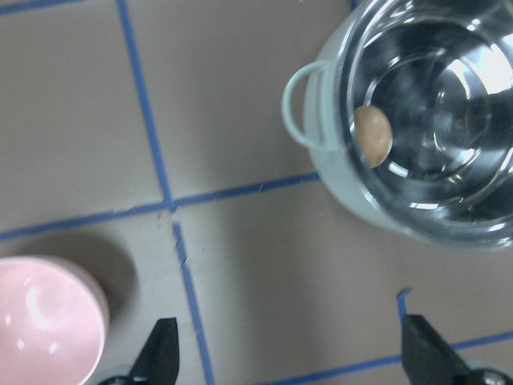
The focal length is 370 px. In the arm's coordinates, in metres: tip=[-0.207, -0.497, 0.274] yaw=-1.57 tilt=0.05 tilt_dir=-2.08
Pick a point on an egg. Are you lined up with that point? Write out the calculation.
Egg: pixel (371, 120)
Where the gripper would land: (260, 212)
Offset right in the picture ≈ 0.113 m
Offset up in the picture ≈ 0.103 m
Picture right, in the arm's axes = (cos(yaw), sin(yaw)) = (cos(-1.57), sin(-1.57)) = (0.001, -1.000)
Picture up, in the arm's axes = (-sin(yaw), cos(yaw)) = (1.000, 0.001)
Move = offset right × picture right + offset up × picture up = 0.113 × (0.001, -1.000) + 0.103 × (1.000, 0.001) = (0.103, -0.113) m
New position = tip + move = (-0.207, -0.497) + (0.103, -0.113) = (-0.104, -0.610) m
Length of the move = √(0.103² + (-0.113)²) = 0.153 m
Lined up (within 0.02 m)? 0.153 ≥ 0.02, so no
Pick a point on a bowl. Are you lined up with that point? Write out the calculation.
Bowl: pixel (54, 308)
Where the gripper would land: (260, 212)
Offset right in the picture ≈ -0.234 m
Offset up in the picture ≈ -0.103 m
Picture right, in the arm's axes = (cos(yaw), sin(yaw)) = (cos(-1.57), sin(-1.57)) = (0.001, -1.000)
Picture up, in the arm's axes = (-sin(yaw), cos(yaw)) = (1.000, 0.001)
Move = offset right × picture right + offset up × picture up = -0.234 × (0.001, -1.000) + (-0.103) × (1.000, 0.001) = (-0.103, 0.234) m
New position = tip + move = (-0.207, -0.497) + (-0.103, 0.234) = (-0.310, -0.263) m
Length of the move = √((-0.103)² + 0.234²) = 0.256 m
Lined up (within 0.02 m)? 0.256 ≥ 0.02, so no
